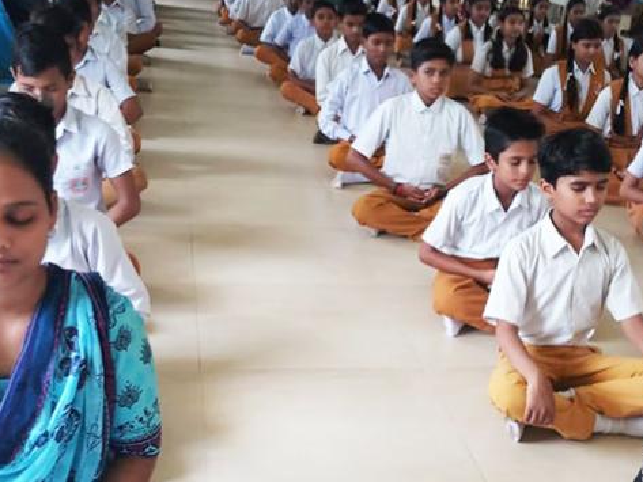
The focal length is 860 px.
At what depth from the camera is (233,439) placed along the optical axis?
7.31 ft

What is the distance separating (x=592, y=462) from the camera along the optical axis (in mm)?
2203

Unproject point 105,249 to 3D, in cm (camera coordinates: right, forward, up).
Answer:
(-59, 242, -2)

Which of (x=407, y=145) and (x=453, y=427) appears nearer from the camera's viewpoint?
(x=453, y=427)

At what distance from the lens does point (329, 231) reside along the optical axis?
387 centimetres

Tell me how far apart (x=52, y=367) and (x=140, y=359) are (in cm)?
14

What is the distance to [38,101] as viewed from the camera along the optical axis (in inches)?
91.4

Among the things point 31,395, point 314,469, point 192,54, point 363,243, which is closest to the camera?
point 31,395

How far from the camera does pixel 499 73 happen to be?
6899 mm

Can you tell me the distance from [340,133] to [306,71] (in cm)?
154

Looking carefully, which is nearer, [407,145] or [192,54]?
[407,145]

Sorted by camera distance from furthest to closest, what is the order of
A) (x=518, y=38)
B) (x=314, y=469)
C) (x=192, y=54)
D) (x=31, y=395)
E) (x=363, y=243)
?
(x=192, y=54) → (x=518, y=38) → (x=363, y=243) → (x=314, y=469) → (x=31, y=395)

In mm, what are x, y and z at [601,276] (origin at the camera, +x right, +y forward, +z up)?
(789, 2366, -99)

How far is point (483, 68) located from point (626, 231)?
10.3 ft

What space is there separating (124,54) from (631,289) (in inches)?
158

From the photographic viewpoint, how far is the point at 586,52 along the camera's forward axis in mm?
5500

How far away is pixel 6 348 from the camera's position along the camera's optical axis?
1372 mm

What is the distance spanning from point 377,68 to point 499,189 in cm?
218

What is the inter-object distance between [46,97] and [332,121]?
262cm

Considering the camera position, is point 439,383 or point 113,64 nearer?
point 439,383

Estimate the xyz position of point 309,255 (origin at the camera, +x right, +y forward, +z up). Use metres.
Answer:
(-0.05, 3.55, -0.06)

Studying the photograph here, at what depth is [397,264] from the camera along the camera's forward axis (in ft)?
11.6

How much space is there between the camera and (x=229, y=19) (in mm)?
10300
